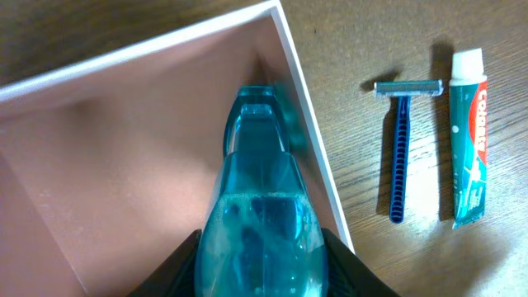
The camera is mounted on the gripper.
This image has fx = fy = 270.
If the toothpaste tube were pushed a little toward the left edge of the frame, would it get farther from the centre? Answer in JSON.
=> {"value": "no"}
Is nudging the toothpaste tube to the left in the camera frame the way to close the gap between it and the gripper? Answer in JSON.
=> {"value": "yes"}
